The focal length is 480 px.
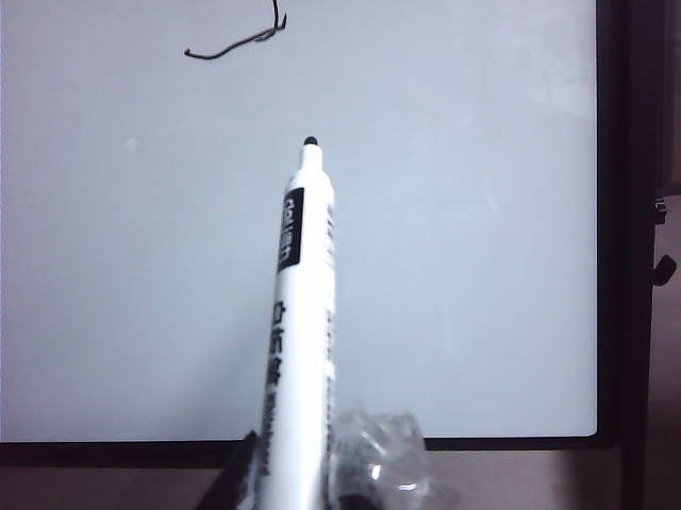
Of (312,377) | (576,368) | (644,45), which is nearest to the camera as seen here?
(312,377)

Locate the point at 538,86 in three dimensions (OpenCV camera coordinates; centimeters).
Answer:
(14.2, -12.4, 36.0)

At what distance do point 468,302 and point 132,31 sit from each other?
363 millimetres

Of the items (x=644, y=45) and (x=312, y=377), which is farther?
(x=644, y=45)

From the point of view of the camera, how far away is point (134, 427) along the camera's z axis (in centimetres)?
56.8

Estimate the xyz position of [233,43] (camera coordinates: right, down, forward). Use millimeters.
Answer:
(-90, -167, 385)

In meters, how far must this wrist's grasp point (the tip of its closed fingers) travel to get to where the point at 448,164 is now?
0.330

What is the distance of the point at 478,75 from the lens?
36.5 centimetres

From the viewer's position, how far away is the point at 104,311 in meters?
0.509

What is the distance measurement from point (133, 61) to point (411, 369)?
1.213ft

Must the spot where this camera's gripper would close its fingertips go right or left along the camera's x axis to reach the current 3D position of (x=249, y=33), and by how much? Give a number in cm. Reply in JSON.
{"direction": "left", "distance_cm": 6.7}

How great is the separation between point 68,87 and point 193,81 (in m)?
0.114

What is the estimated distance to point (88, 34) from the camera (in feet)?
1.307

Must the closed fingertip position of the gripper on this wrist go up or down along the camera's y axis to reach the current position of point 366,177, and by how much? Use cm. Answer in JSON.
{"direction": "up", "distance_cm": 10.1}

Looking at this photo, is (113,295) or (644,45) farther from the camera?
(113,295)

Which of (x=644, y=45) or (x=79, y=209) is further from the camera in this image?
(x=79, y=209)

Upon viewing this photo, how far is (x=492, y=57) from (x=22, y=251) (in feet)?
1.573

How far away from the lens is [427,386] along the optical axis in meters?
0.477

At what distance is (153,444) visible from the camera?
22.39 inches

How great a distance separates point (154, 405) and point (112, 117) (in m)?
0.316

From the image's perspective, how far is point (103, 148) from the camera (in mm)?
436

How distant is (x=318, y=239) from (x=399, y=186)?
294mm

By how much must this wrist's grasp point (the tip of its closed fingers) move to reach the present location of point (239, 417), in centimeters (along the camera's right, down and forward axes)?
(-10.9, 14.3, 43.9)

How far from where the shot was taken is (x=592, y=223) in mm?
390

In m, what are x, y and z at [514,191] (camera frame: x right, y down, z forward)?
(0.136, -0.050, 0.392)

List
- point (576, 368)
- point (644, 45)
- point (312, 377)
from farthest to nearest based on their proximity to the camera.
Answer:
point (576, 368) → point (644, 45) → point (312, 377)

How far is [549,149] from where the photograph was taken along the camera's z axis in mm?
375
